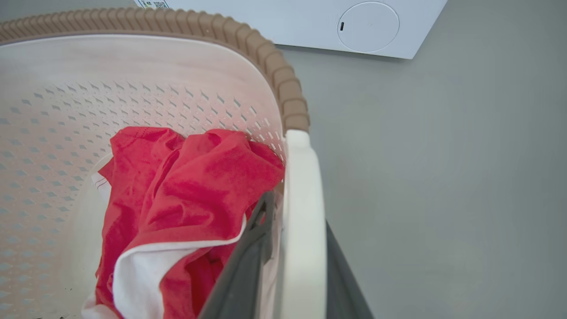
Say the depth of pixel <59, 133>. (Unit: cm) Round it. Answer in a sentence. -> It's about 20 centimeters away.
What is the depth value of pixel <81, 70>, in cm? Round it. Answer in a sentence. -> It's roughly 16 centimeters from the lens.
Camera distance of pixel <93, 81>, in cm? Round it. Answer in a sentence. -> The camera is 17 centimeters from pixel <93, 81>.
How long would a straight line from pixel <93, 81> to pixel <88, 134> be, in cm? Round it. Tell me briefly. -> ~7 centimeters
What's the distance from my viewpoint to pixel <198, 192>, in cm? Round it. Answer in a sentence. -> It's 13 centimeters away.
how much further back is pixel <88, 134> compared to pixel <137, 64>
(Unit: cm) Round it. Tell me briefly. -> Around 6 centimeters deeper.
